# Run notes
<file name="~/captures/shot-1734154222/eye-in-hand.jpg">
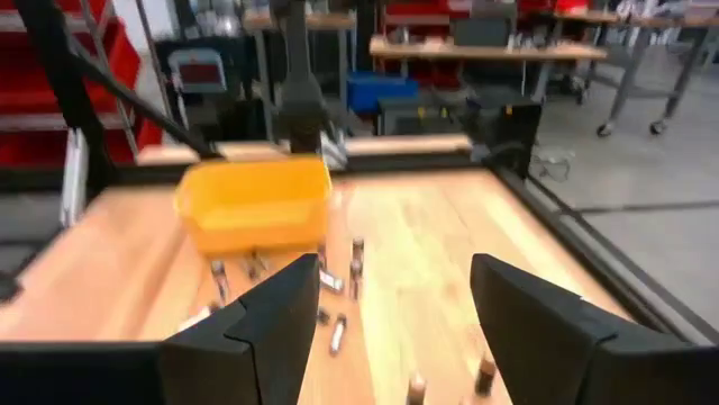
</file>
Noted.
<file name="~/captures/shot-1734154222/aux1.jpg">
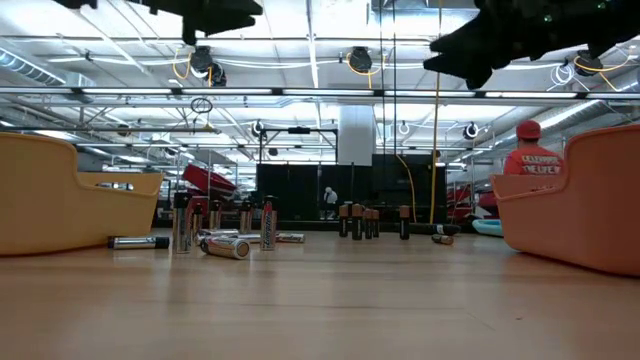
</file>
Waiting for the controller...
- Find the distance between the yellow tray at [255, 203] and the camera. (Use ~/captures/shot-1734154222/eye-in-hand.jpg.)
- 0.6 metres
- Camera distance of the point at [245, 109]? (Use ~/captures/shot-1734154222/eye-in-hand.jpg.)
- 2.7 metres
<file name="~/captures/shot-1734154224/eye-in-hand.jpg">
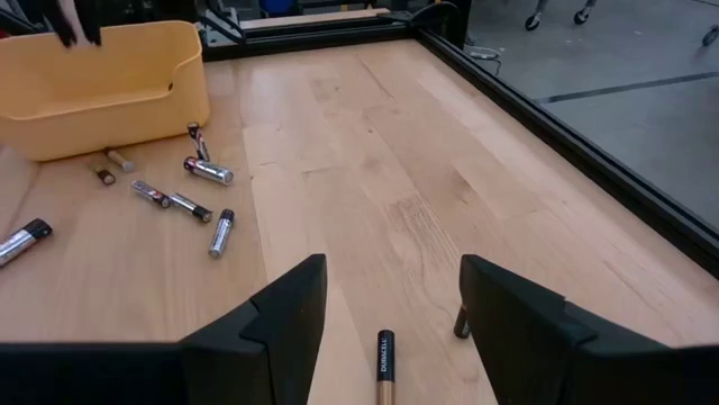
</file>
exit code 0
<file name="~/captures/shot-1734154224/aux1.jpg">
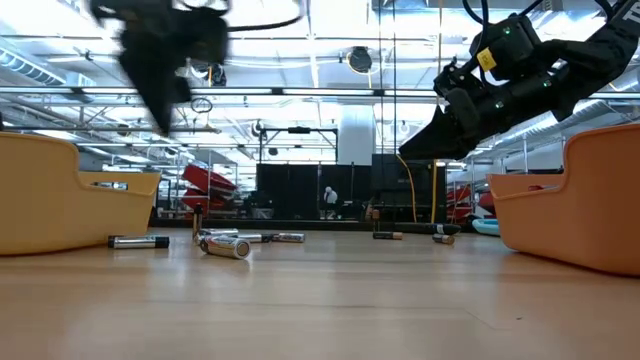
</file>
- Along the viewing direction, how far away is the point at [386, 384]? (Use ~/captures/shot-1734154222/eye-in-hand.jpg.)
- 0.3 metres
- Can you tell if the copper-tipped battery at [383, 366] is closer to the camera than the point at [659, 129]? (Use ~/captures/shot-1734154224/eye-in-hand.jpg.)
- yes
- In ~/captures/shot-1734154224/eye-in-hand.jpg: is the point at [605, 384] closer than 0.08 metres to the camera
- yes
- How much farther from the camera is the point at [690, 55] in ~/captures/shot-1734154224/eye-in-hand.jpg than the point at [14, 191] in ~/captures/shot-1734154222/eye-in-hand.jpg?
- 2.3 metres
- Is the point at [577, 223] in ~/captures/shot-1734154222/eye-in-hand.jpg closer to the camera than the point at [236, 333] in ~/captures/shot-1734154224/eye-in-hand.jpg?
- no
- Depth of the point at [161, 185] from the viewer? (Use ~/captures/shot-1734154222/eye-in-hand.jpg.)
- 0.7 metres
